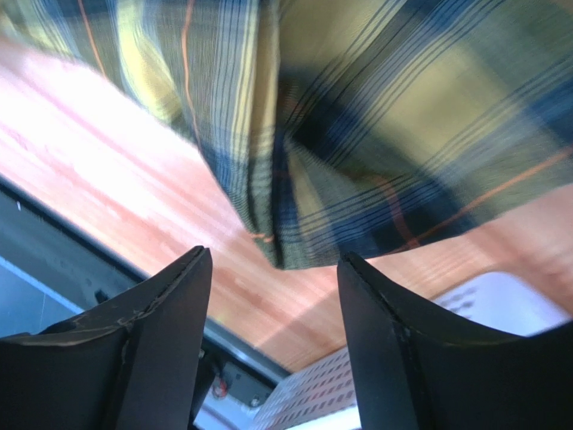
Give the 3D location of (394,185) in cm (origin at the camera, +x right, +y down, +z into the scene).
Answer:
(5.9, -1.6, 21.4)

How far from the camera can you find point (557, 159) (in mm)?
167

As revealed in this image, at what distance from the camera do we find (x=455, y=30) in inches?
6.77

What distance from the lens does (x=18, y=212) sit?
37.6 centimetres

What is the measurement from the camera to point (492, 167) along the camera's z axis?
0.186 m

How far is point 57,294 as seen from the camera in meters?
0.452

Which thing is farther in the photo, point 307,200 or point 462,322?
point 307,200

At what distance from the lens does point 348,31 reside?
0.187 metres

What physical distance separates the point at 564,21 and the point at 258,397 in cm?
42.6

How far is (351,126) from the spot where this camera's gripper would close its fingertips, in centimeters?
10.2

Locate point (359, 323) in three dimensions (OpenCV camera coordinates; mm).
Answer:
(21, 32, 113)

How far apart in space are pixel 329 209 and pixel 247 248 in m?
0.123

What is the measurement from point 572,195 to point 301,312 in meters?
0.211

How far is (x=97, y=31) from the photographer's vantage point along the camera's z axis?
20.9cm

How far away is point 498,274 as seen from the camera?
0.237 metres

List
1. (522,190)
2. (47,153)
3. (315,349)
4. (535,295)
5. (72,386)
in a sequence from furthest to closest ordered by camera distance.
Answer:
(315,349) → (47,153) → (535,295) → (522,190) → (72,386)

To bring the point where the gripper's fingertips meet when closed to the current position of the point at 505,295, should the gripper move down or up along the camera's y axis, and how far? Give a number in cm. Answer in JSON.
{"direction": "down", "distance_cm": 2.9}

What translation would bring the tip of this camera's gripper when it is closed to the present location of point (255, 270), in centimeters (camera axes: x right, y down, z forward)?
(-2.1, 3.0, 17.0)

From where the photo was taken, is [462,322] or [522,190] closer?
[462,322]

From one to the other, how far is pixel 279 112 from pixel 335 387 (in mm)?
196

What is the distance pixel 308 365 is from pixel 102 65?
1.032ft

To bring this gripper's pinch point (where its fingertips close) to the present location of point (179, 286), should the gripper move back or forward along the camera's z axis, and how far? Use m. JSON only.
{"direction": "back", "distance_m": 0.043}

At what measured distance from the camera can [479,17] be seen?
165mm

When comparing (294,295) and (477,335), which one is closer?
(477,335)

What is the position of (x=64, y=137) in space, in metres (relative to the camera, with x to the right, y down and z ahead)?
(-0.174, -0.061, 0.294)

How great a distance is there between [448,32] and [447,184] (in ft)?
0.243

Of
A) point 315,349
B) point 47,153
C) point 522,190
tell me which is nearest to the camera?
point 522,190
